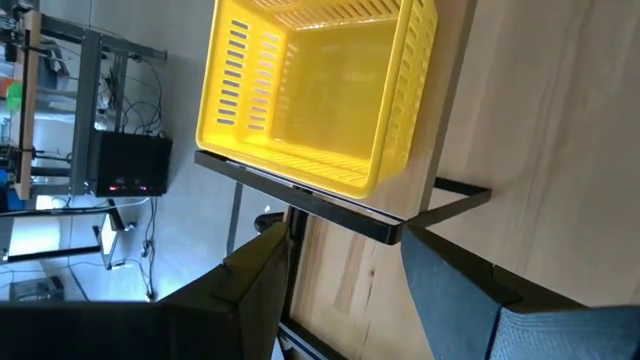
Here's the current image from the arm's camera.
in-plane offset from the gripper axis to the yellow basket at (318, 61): left by 13 mm and up by 58 mm
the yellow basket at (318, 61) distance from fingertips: 166 mm
